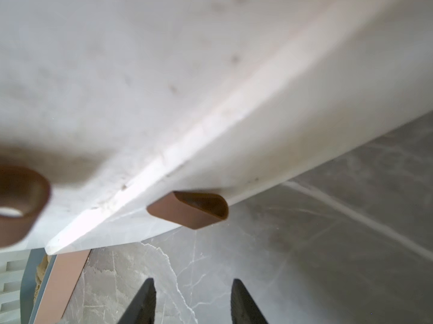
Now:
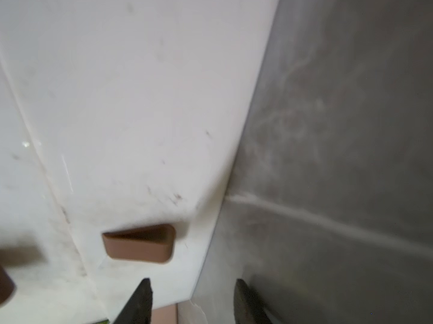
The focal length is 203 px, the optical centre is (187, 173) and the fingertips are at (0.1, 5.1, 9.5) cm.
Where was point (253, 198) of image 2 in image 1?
[322, 195]
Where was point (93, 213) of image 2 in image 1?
[195, 174]
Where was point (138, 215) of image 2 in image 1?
[217, 184]
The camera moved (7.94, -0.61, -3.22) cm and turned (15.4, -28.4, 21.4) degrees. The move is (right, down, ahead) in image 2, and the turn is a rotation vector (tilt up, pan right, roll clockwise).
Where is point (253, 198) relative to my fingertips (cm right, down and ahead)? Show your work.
Match in image 1: (322, 195)
Lens distortion: small
Without the rotation = (322, 195) rotated by (-15.4, 28.4, -21.4) degrees = (595, 167)
Disparity in x = 595 − 253 = 342 px
Pixels from centre = 595 − 187 = 408 px
Depth = (focal length × move right − pixels from centre × move ahead) ÷ disparity = (203 × 7.94 − 408 × (-3.22)) ÷ 342 = (1611.82 − (-1313.76)) ÷ 342 = 2925.58 ÷ 342 = 8.6 cm
Right of the camera = (x − centre x) × depth ÷ focal length = (253 − 187) × 8.6 ÷ 203 = 2.8 cm
Down from the camera = (y − centre y) × depth ÷ focal length = (198 − 173) × 8.6 ÷ 203 = 1.1 cm
From the fingertips = (right, down, depth) − fingertips = (2.8, 1.1, 8.6) − (0.1, 5.1, 9.5) = (2.7, -4.0, -0.9) cm
Would closing now pinch that exact spot? no
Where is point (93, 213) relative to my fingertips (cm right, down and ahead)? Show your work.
Match in image 1: (195, 174)
Lens distortion: small
Without the rotation = (195, 174) rotated by (-15.4, 28.4, -21.4) degrees = (319, 209)
Disparity in x = 319 − 93 = 226 px
Pixels from centre = 319 − 187 = 132 px
Depth = (focal length × move right − pixels from centre × move ahead) ÷ disparity = (203 × 7.94 − 132 × (-3.22)) ÷ 226 = (1611.82 − (-425.04)) ÷ 226 = 2036.86 ÷ 226 = 9.0 cm
Right of the camera = (x − centre x) × depth ÷ focal length = (93 − 187) × 9.0 ÷ 203 = -4.2 cm
Down from the camera = (y − centre y) × depth ÷ focal length = (213 − 173) × 9.0 ÷ 203 = 1.8 cm
From the fingertips = (right, down, depth) − fingertips = (-4.2, 1.8, 9.0) − (0.1, 5.1, 9.5) = (-4.3, -3.3, -0.5) cm
Would closing now pinch that exact spot? no
